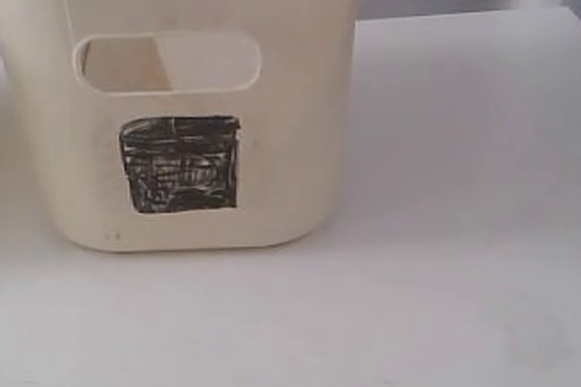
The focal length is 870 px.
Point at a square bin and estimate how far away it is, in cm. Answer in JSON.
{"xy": [285, 139], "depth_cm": 39.9}
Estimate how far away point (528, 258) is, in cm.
42.8
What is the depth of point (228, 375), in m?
0.375
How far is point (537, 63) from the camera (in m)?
0.613
